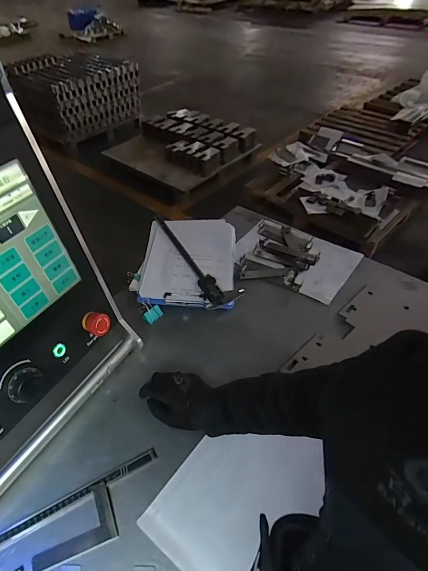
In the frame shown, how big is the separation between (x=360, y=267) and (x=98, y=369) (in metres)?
0.675

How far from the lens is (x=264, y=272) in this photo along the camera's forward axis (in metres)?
0.878

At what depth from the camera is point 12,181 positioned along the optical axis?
1.384 feet

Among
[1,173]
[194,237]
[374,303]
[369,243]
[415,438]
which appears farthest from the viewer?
[369,243]

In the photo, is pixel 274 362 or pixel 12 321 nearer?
pixel 12 321

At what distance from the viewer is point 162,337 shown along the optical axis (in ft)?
2.274

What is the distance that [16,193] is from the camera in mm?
428

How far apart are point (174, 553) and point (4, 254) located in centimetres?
49.0

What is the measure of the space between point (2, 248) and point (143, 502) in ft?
1.428

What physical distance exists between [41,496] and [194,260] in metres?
0.615

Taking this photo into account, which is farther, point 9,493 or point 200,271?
point 200,271

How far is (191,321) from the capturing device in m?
0.740

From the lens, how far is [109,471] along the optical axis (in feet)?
1.670

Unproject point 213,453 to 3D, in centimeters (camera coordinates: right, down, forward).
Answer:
(-0.3, 28.7, 53.5)

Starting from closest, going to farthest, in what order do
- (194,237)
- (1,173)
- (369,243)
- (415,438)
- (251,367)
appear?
(415,438) < (1,173) < (251,367) < (194,237) < (369,243)

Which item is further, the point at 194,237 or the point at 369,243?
the point at 369,243

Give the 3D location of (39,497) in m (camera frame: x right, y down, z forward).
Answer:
(-0.284, 0.346, 0.472)

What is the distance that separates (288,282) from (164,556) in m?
0.626

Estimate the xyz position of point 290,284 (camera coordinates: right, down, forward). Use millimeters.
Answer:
(182, 5, 843)

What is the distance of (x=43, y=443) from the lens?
527 millimetres

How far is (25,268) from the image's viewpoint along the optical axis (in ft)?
1.473

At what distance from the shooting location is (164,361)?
26.35 inches

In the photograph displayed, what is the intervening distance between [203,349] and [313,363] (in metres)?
0.222
